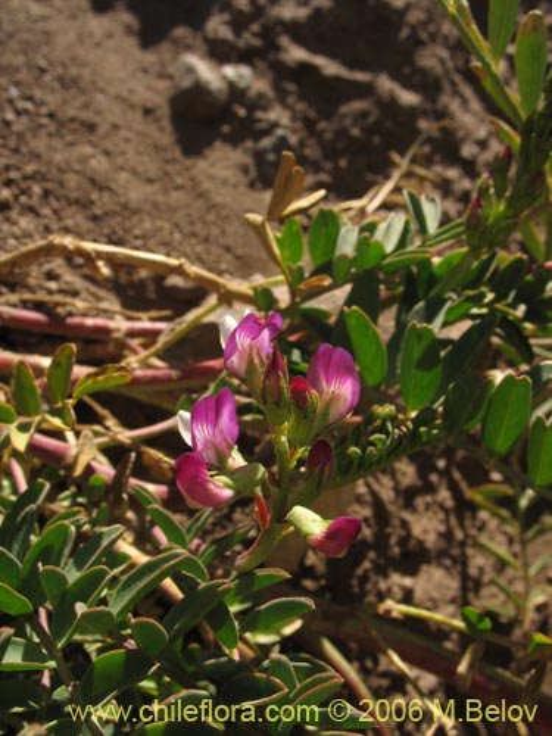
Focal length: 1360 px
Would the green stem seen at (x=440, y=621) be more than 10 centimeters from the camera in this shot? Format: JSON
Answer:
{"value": true}
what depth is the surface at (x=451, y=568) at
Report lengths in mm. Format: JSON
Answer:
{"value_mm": 300}
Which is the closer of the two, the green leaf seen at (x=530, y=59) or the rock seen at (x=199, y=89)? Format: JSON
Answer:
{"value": "green leaf"}
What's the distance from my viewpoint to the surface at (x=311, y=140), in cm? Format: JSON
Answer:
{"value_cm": 34.2}
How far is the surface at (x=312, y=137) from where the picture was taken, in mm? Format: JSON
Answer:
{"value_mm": 343}
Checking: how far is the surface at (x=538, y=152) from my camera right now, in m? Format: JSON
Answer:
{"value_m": 0.245}
